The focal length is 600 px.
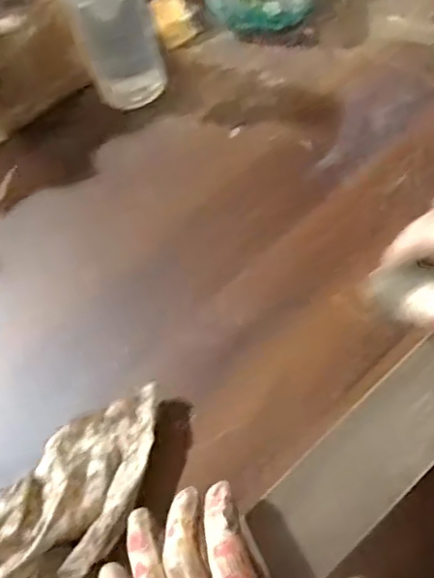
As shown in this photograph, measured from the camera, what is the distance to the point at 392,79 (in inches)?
23.19

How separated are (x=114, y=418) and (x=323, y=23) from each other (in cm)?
43.7

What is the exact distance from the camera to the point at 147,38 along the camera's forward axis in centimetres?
57.1

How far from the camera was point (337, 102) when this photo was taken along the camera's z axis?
58.8 cm

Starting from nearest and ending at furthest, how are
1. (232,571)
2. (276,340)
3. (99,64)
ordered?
1. (232,571)
2. (276,340)
3. (99,64)

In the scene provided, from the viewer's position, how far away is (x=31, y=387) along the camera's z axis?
20.13 inches

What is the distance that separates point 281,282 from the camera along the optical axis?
0.528 m

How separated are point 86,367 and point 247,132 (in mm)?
260

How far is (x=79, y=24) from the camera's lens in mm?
549

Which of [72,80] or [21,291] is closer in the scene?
[21,291]

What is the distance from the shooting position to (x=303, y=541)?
0.352m

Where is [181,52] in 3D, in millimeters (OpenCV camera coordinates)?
(-31, -220, 620)

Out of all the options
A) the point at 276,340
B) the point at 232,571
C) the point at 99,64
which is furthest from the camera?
the point at 99,64

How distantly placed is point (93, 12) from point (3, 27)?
2.89 inches

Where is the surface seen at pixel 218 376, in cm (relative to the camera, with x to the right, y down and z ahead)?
(0.2, 7.5, 49.8)

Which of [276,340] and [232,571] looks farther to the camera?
[276,340]

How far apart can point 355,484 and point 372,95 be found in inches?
14.93

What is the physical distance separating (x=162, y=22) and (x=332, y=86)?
0.568 feet

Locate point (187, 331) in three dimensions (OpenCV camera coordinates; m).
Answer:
(-0.024, 0.038, 0.514)

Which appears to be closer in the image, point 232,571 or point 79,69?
point 232,571

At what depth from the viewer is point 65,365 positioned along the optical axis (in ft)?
1.695

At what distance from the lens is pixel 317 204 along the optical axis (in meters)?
0.547

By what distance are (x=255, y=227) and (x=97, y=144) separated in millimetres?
176
